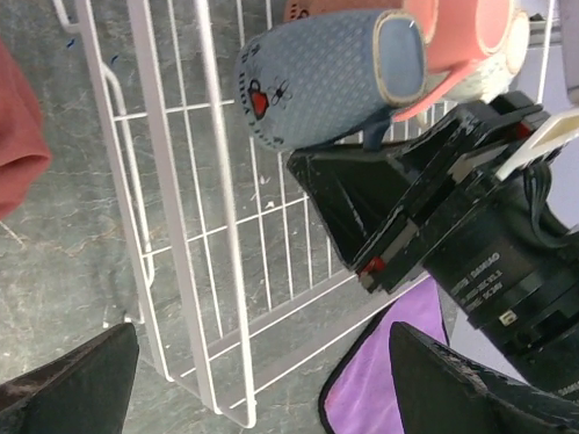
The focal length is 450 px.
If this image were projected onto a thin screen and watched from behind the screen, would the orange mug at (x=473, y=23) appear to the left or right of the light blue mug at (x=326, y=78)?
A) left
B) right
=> A)
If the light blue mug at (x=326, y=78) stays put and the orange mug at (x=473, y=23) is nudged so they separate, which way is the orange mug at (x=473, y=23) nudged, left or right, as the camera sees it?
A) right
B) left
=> A)
